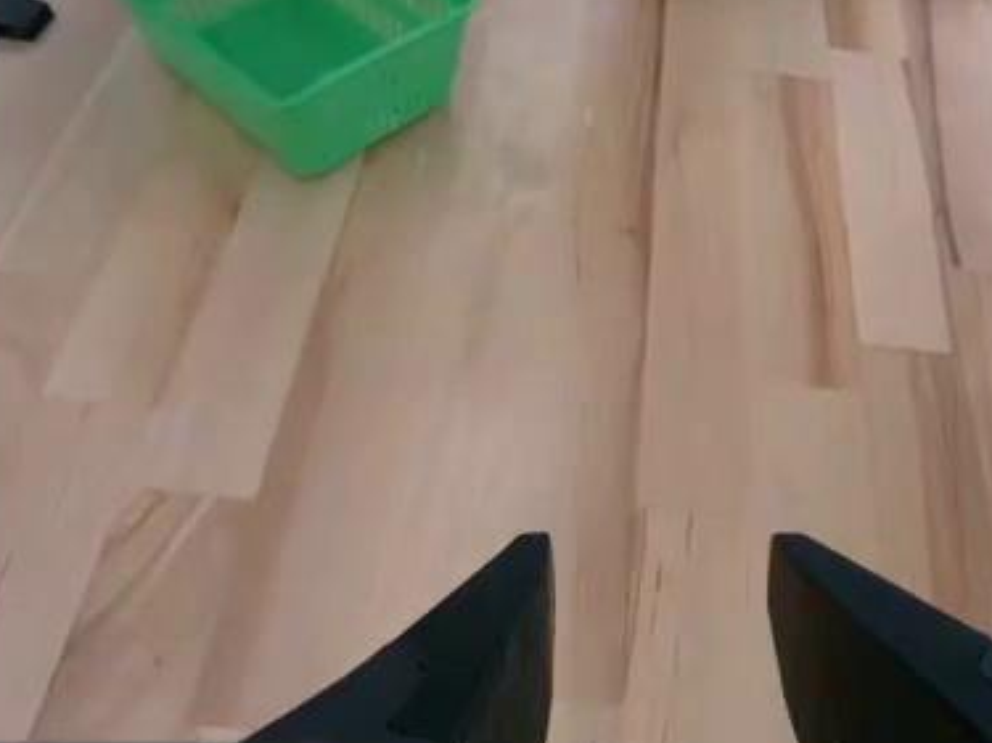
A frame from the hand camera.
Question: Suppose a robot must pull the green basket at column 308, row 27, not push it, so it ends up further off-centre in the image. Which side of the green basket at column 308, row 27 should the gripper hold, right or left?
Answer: Left.

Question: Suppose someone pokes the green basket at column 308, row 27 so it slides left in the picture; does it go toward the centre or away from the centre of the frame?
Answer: Away from the centre.

